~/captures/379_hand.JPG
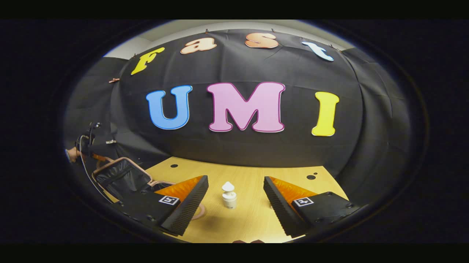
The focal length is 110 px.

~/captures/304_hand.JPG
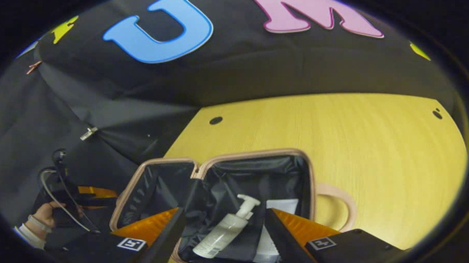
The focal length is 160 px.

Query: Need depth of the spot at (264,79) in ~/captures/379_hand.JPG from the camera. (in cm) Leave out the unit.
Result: 42
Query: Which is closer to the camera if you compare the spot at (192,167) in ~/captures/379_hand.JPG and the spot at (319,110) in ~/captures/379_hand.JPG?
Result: spot at (319,110) in ~/captures/379_hand.JPG
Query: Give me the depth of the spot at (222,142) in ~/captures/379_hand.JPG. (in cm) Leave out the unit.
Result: 60
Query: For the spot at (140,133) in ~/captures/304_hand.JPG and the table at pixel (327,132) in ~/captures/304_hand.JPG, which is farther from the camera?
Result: spot at (140,133) in ~/captures/304_hand.JPG
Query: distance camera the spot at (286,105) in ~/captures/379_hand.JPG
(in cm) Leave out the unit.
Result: 46
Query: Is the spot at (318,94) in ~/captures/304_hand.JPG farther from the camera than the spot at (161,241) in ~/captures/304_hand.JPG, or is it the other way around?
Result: spot at (318,94) in ~/captures/304_hand.JPG
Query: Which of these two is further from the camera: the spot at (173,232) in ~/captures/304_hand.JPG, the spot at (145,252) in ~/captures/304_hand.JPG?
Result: spot at (173,232) in ~/captures/304_hand.JPG
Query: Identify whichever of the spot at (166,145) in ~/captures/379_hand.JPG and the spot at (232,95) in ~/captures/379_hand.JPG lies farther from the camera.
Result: spot at (166,145) in ~/captures/379_hand.JPG
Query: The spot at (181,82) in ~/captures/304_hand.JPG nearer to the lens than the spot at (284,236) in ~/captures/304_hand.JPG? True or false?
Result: False.
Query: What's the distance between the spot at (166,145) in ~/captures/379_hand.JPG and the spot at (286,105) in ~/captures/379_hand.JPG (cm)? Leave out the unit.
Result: 77
